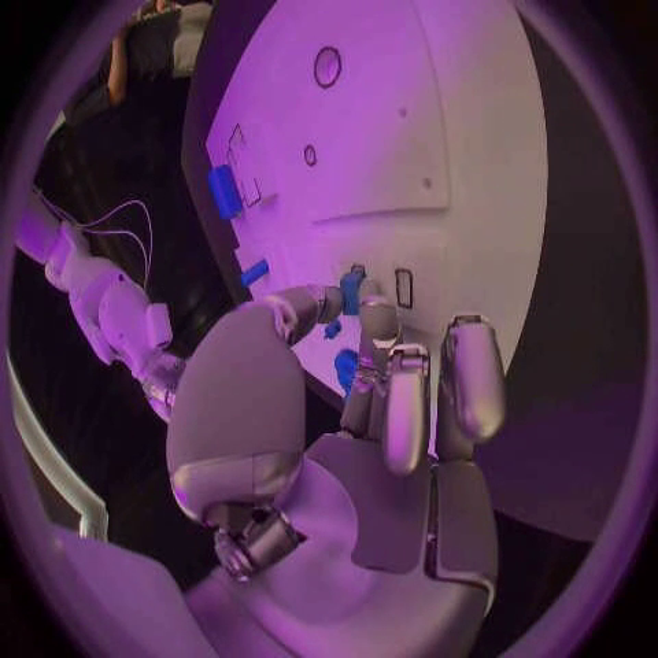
Query: For this image, determine the depth of the small blue peg at x=351, y=288. [meters]
Result: 0.125 m
Query: Depth of the point at x=394, y=162 from the viewer? [meters]
Result: 0.080 m
Query: The small blue peg at x=351, y=288 is how far from the point at x=484, y=266? [meters]
Result: 0.084 m
Query: Work out how far the point at x=315, y=135 is from the camera's viewpoint. [meters]
Result: 0.099 m
